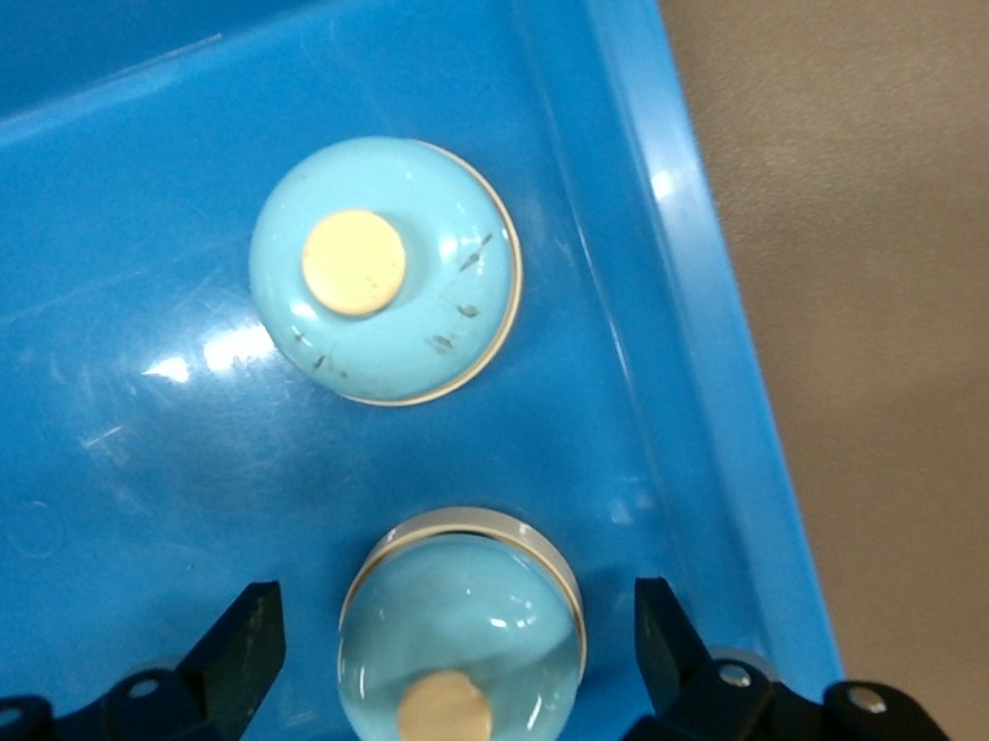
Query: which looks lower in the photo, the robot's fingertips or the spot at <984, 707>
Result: the spot at <984, 707>
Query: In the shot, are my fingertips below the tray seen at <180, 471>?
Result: yes
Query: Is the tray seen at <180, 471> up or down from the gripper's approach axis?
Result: up
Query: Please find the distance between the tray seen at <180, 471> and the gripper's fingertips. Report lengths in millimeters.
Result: about 84 millimeters
